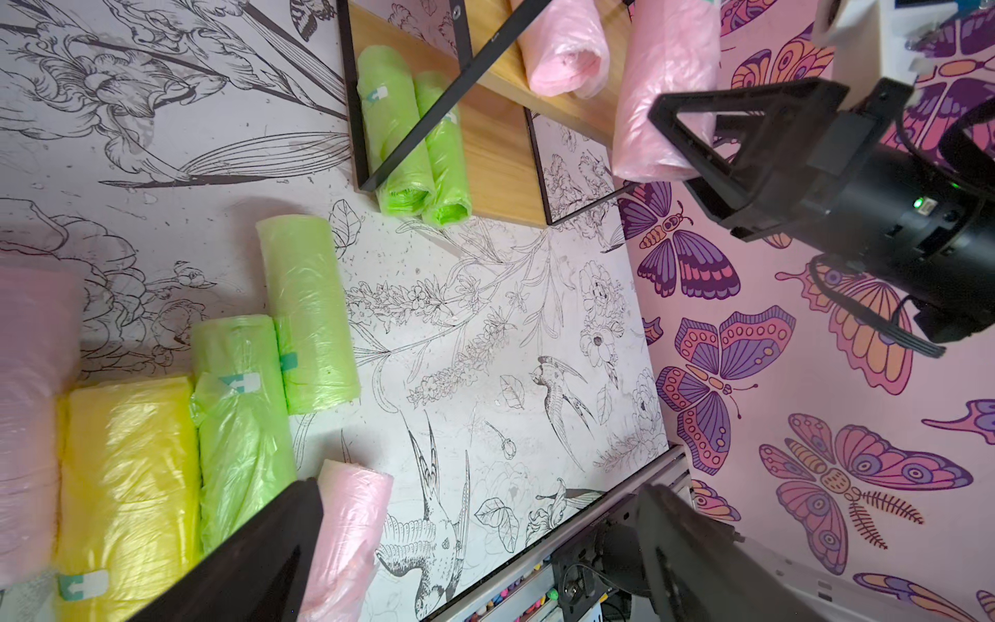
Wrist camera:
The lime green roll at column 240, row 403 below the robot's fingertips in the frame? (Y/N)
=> N
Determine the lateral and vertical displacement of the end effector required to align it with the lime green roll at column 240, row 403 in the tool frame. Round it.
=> 0.14 m left, then 0.05 m down
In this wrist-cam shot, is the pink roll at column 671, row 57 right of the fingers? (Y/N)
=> Y
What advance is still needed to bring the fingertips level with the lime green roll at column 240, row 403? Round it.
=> 0.10 m
